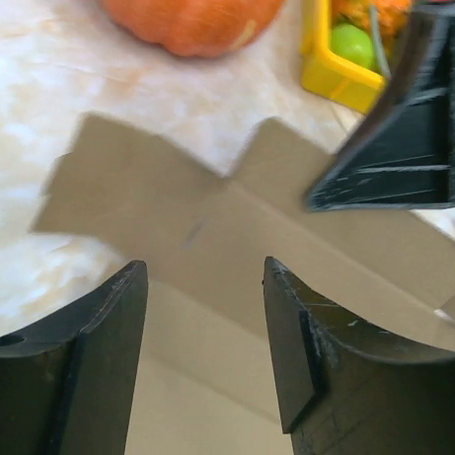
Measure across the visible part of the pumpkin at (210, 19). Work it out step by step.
Actual size ≈ 15.5 cm
Edge pixels: (113, 19), (272, 19)
Size in pixels = 272 - 113 = 159 px
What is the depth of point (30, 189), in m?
0.306
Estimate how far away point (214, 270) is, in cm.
27.5
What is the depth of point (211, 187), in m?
0.245
